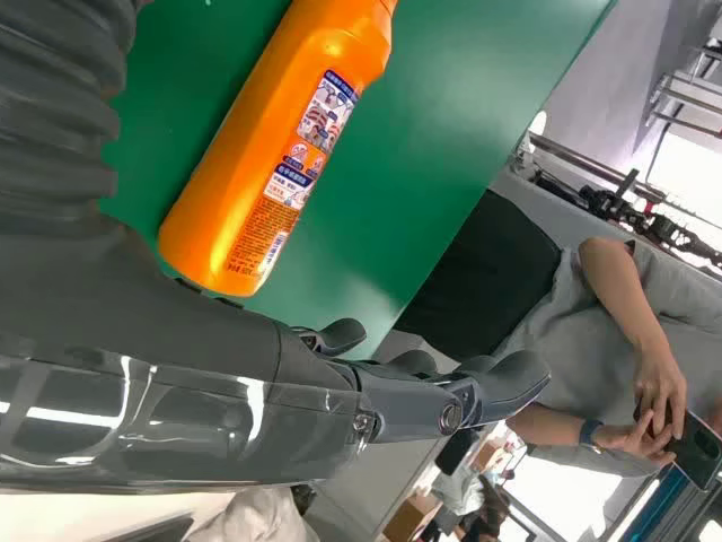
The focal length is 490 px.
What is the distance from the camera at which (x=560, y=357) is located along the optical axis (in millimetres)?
924

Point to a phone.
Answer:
[696, 446]

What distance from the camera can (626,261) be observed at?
0.858m

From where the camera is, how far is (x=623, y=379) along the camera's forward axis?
0.887 meters

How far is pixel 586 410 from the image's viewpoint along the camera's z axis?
91.2 cm
